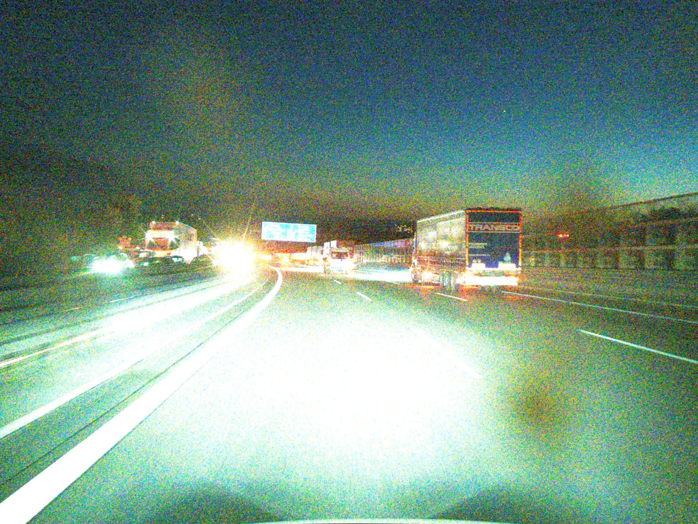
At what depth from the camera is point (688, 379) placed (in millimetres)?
9250

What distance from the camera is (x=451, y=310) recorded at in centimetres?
2162

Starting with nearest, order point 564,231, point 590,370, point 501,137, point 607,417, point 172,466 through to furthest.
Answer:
1. point 172,466
2. point 607,417
3. point 590,370
4. point 501,137
5. point 564,231

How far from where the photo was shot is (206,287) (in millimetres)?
20255

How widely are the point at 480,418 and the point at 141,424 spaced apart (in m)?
3.24

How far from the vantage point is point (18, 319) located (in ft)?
23.9

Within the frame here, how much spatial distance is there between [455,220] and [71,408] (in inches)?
1116

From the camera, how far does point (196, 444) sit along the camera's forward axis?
19.2 ft

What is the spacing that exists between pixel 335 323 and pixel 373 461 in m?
11.5

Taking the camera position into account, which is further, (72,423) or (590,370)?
(590,370)

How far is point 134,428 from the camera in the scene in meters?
6.44

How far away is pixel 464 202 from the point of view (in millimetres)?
30919

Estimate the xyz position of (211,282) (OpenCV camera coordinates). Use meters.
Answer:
(-4.04, 0.57, 20.68)

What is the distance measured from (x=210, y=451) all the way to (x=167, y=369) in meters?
4.51

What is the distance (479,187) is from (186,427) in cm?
2562

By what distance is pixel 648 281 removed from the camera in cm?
2870

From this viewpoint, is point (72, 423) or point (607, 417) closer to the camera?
point (72, 423)

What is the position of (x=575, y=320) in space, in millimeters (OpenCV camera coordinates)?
(5836, 1431, 18129)

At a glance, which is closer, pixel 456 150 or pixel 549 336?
pixel 549 336

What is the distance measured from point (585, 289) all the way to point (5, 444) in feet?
110

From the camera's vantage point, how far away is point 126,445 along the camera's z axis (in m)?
5.91

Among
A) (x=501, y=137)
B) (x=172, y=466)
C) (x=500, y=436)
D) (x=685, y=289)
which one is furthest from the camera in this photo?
(x=501, y=137)

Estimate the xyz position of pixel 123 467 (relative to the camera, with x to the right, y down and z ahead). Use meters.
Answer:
(-1.68, 1.46, 5.27)
